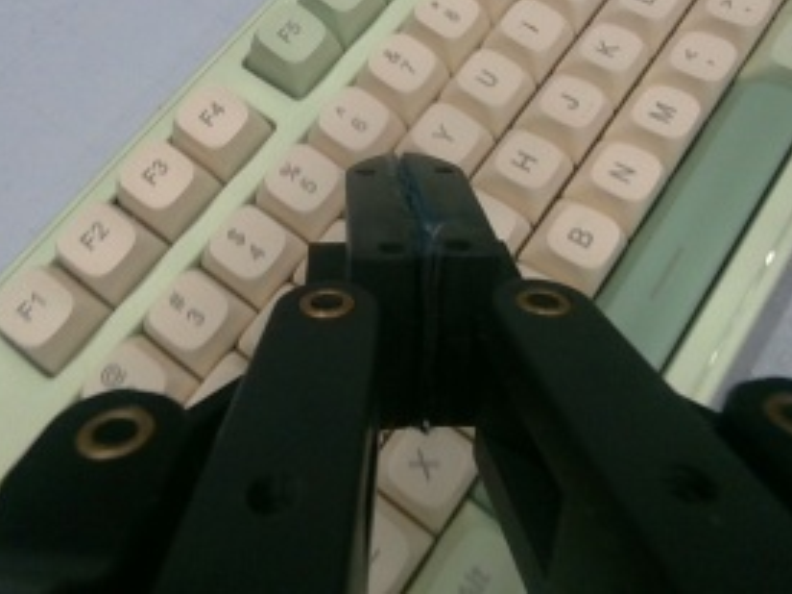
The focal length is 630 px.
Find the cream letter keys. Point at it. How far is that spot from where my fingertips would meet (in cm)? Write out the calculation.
Where the fingertips would meet: pixel (394, 221), depth ≈ 10.8 cm
Cream letter keys: pixel (540, 154), depth ≈ 14.0 cm
Forward = object depth - fingertip depth = 14.0 - 10.8 = 3.2 cm
Right of the fingertips ≈ 3.4 cm
Down from the fingertips ≈ -1.7 cm
Distance = sqrt(forward^2 + right^2 + down^2) = sqrt(3.2^2 + 3.4^2 + (-1.7)^2) = 5.0 cm
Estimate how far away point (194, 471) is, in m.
0.064
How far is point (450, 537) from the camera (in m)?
0.115
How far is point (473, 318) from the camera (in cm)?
8.6
